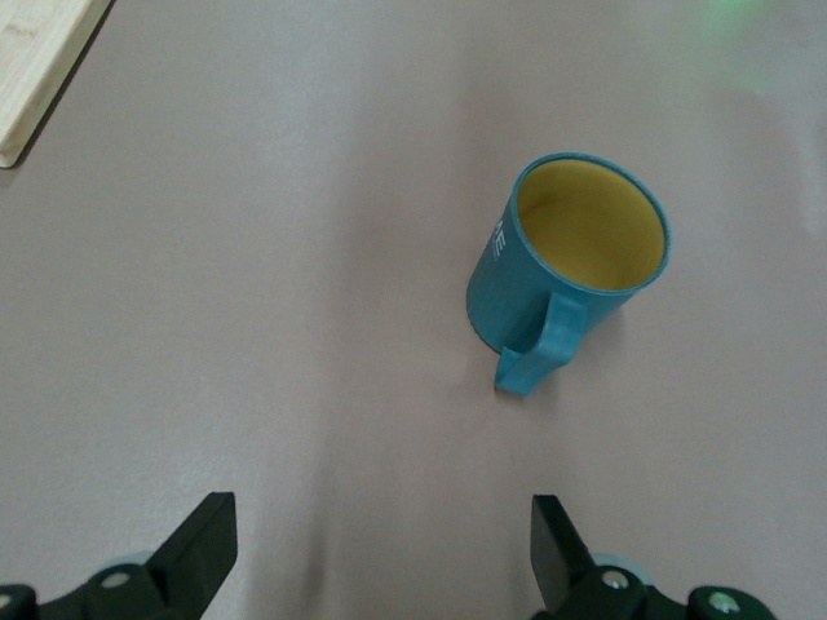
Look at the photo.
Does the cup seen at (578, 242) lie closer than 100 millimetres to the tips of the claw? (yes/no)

No.

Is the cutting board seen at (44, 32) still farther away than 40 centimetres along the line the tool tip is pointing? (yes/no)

No.

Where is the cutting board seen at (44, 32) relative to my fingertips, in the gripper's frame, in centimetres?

23.5 centimetres to the left, then 23.3 centimetres up, then 18.4 centimetres forward.

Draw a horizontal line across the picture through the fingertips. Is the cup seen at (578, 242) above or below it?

Above.

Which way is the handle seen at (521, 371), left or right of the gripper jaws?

Right.

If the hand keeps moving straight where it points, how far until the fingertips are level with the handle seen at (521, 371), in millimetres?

Around 88 millimetres.

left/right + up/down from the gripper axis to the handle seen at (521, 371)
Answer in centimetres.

6.2 centimetres to the right, then 2.7 centimetres up.

